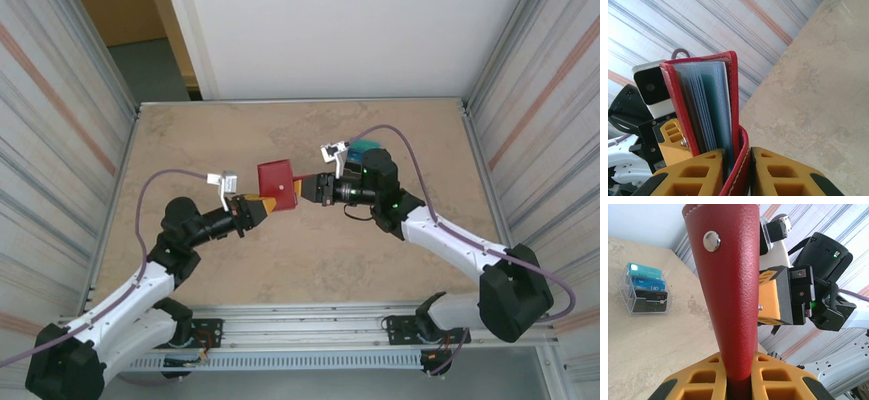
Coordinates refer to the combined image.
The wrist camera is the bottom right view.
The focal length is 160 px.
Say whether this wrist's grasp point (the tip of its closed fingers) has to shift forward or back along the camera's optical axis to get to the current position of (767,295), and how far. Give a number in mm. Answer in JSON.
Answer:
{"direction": "forward", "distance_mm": 39}

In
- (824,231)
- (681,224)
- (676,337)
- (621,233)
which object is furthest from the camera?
(681,224)

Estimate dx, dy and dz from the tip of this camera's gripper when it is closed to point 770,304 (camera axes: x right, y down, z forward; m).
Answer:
(0.027, -0.031, 0.040)

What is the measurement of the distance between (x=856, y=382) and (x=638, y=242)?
1009 millimetres

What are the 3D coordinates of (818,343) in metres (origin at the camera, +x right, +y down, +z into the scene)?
(0.369, 0.192, 0.716)

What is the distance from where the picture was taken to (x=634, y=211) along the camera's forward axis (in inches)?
22.90

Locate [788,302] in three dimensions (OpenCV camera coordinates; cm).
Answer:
(5.3, 0.2, 16.1)

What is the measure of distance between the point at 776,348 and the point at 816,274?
2.028 ft

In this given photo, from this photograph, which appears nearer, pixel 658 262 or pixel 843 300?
pixel 843 300

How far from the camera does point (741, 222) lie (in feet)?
0.168

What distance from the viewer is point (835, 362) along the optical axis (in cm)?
41.1

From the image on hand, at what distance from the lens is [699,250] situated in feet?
0.182

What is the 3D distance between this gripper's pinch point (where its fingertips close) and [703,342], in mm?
412

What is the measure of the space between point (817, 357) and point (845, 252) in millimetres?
644

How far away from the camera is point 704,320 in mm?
572

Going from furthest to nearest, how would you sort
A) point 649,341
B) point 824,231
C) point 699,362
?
point 824,231, point 649,341, point 699,362

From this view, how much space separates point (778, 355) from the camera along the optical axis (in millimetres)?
780

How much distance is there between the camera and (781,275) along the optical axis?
149 millimetres

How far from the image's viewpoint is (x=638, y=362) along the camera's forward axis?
0.312 m

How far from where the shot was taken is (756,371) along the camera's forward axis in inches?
2.67

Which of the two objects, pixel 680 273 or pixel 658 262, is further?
pixel 680 273

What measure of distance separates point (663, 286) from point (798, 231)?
59.1 cm

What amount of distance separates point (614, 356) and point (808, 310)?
1.115ft

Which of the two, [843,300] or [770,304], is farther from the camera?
[843,300]

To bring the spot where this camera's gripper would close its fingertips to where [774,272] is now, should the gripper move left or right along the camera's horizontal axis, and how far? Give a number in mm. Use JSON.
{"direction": "right", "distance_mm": 37}

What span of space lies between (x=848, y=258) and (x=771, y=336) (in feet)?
1.964

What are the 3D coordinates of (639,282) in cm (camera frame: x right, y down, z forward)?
(-24.9, -4.8, 40.1)
